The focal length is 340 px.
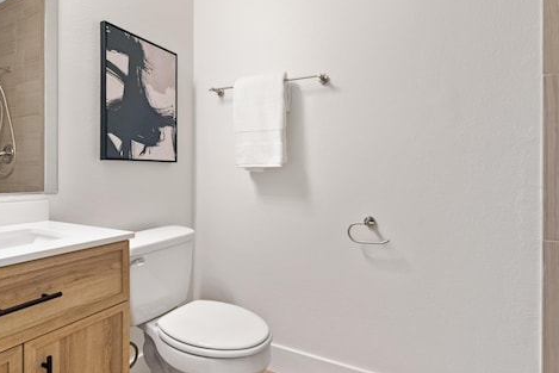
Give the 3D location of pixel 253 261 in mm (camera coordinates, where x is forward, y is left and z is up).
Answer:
(1813, 146, -395)

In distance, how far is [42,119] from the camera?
3.82 ft

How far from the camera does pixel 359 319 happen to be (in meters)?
1.60

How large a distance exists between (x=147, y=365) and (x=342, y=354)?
905mm

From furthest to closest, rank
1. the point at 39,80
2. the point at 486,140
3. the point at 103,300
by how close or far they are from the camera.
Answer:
the point at 486,140
the point at 39,80
the point at 103,300

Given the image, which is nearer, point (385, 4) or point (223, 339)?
point (223, 339)

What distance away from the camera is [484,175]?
138cm

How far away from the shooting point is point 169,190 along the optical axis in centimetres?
175

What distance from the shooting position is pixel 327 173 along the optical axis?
1621 millimetres

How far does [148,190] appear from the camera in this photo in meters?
1.61

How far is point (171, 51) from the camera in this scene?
1.70 metres

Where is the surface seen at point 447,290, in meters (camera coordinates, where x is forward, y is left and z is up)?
(1.45, -0.67, -0.42)

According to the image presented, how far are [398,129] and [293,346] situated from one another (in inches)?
45.7

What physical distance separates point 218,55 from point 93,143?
2.79 ft

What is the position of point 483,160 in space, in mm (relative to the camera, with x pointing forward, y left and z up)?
(1375, -780, 104)

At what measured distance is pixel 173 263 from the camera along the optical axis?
1420 mm

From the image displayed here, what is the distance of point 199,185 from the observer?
1.92m

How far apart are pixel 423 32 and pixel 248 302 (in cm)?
153

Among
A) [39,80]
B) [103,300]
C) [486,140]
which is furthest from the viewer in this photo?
[486,140]

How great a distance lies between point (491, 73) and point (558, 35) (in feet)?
0.71

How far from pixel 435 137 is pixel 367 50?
0.48 meters

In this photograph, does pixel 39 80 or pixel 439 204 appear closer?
pixel 39 80

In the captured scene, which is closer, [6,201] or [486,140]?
[6,201]
